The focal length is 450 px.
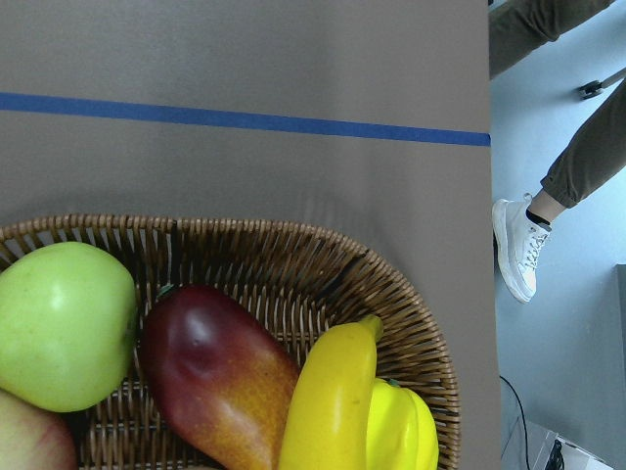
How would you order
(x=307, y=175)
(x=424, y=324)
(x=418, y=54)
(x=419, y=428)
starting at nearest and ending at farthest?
(x=419, y=428) → (x=424, y=324) → (x=307, y=175) → (x=418, y=54)

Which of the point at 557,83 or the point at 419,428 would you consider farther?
the point at 557,83

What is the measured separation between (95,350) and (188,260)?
0.074 meters

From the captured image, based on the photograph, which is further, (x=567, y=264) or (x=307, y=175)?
(x=567, y=264)

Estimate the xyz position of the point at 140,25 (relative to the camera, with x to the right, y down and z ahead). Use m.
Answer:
(-0.105, -0.126, 0.273)

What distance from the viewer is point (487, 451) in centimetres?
30.9

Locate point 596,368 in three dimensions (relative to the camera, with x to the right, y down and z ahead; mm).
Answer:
(814, 389, 1293)

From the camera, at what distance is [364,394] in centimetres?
20.1

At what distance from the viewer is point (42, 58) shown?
0.848 ft

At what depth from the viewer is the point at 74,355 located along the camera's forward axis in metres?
0.183

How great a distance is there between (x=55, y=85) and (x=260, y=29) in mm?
128

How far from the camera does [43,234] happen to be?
0.247 m

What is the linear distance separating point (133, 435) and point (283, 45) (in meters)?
0.250

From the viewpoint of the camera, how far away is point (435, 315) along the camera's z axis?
12.13 inches

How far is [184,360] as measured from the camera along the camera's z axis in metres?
0.205

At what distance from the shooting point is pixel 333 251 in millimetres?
250

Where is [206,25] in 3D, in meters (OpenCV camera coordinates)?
(-0.067, -0.130, 0.284)

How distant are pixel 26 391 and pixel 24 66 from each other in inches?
7.13

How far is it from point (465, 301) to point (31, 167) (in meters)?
0.284

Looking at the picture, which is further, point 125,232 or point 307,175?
point 307,175

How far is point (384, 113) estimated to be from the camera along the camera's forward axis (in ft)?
1.015

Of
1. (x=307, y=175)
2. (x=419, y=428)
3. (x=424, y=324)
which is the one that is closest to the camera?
(x=419, y=428)

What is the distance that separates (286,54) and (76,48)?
125 millimetres
